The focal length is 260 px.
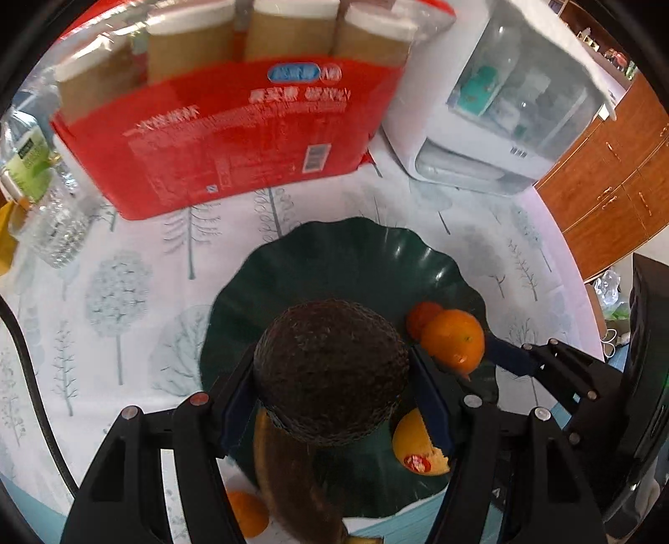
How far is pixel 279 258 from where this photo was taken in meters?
0.20

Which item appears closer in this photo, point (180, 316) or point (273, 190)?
point (180, 316)

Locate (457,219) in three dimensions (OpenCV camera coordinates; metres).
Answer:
(0.153, -0.079, 0.284)

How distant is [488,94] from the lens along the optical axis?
181 millimetres

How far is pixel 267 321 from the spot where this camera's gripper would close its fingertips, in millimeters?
74

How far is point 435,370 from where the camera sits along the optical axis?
92 mm

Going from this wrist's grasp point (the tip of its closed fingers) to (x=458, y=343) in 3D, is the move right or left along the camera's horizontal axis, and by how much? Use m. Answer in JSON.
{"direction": "right", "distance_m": 0.078}

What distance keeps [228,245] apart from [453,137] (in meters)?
0.24

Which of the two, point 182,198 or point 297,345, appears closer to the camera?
point 297,345

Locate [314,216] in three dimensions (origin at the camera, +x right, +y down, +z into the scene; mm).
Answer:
(-18, -64, 244)

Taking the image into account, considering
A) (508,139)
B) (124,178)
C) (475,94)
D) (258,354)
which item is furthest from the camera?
(508,139)

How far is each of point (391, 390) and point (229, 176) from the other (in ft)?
0.70

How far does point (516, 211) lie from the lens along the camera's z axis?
1.086 ft

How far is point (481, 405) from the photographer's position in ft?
0.23

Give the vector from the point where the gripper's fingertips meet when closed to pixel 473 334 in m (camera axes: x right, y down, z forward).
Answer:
(0.089, -0.002, 0.014)

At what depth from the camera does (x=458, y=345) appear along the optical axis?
0.14 metres

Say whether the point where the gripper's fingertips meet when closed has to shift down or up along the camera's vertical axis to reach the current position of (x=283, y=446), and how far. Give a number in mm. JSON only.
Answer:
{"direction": "down", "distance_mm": 61}

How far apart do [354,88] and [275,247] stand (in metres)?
0.14

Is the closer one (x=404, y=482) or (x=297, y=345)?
(x=297, y=345)

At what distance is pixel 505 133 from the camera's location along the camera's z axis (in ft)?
0.66

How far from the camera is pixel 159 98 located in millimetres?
97

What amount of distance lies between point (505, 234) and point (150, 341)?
0.43 metres

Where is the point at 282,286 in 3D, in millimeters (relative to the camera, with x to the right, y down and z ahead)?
(-39, 2, 196)

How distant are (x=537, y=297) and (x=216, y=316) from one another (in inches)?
14.84

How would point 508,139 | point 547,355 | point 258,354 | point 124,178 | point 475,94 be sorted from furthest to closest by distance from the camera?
point 508,139 > point 475,94 > point 124,178 > point 547,355 > point 258,354

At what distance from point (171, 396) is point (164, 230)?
0.501 ft

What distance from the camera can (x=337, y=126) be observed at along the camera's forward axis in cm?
18.8
